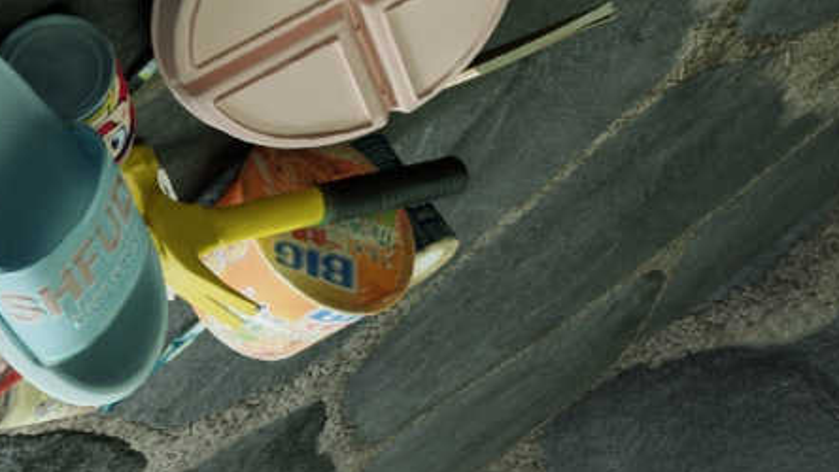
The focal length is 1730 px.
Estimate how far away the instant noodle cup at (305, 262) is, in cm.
126.2
